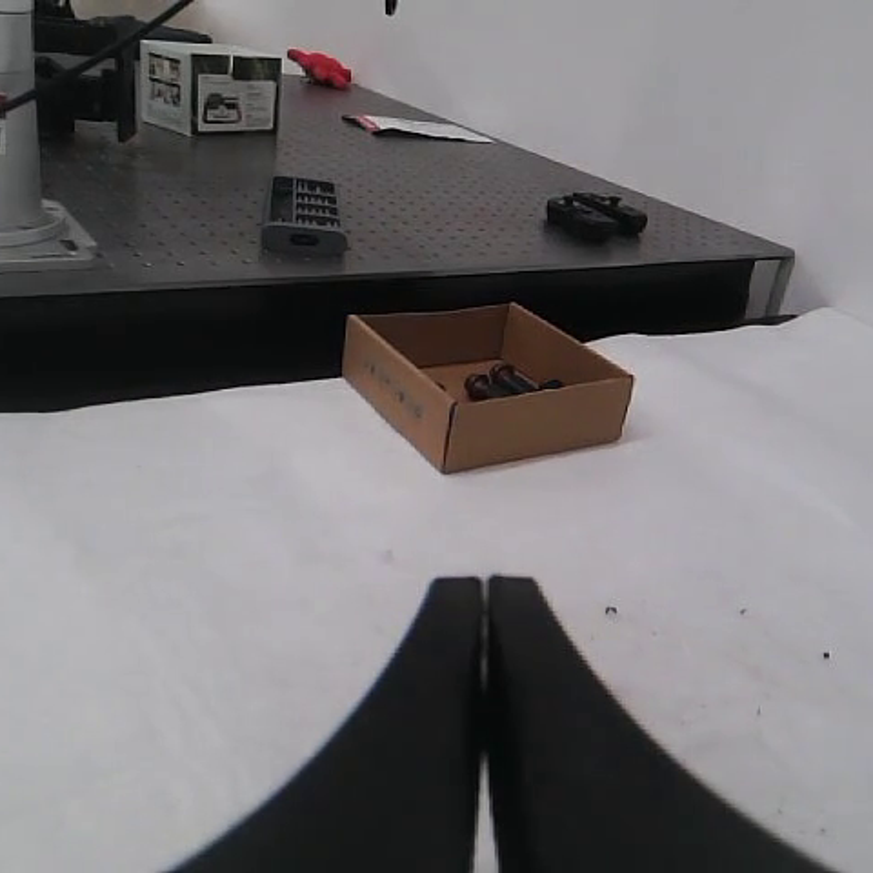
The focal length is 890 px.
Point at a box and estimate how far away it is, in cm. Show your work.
Pixel: (530, 415)
Opposite edges: (362, 397), (633, 377)
Size in pixels = sqrt((633 - 362)^2 + (397 - 377)^2) = 272 px
Actual size ≈ 18.8 cm
Distance = focal length * actual size / size in pixels = 890 * 18.8 / 272 = 61.5 cm
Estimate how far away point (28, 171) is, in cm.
63.5
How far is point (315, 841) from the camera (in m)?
0.063
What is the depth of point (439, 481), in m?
0.549
